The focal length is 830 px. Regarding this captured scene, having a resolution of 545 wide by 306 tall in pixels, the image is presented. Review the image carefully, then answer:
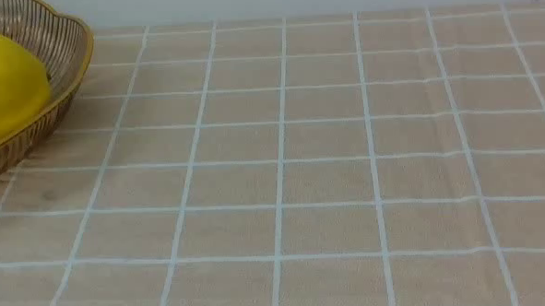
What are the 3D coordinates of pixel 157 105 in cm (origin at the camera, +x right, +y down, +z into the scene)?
(-7.0, -2.9, 50.5)

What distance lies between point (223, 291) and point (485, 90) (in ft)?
0.72

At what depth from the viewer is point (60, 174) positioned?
0.45 m

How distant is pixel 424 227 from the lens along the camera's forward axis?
40.1 cm

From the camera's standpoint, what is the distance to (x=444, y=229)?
0.40m

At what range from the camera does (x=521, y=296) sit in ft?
1.18

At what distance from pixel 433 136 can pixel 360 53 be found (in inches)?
4.07

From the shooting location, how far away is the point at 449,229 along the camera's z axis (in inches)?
15.70

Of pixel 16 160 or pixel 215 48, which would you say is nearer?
pixel 16 160

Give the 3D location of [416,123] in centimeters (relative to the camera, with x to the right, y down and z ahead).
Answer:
(8.0, -1.7, 47.6)

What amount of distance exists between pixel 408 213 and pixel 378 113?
0.09 m

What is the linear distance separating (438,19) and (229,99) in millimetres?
167

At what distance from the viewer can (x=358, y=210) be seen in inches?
16.27

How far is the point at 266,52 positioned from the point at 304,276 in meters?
0.22

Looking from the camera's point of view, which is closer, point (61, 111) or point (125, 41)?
point (61, 111)

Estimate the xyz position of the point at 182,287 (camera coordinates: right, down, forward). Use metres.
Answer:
(-0.040, 0.060, 0.371)

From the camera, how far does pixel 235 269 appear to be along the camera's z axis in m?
0.38

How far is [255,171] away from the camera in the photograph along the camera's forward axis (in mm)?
444

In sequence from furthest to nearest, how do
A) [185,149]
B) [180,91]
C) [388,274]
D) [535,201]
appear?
[180,91], [185,149], [535,201], [388,274]

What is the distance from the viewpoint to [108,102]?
510mm

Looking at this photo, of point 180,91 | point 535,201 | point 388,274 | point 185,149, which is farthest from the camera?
point 180,91

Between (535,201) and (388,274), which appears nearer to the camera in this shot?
(388,274)

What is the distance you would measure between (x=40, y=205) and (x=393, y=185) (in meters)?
0.18
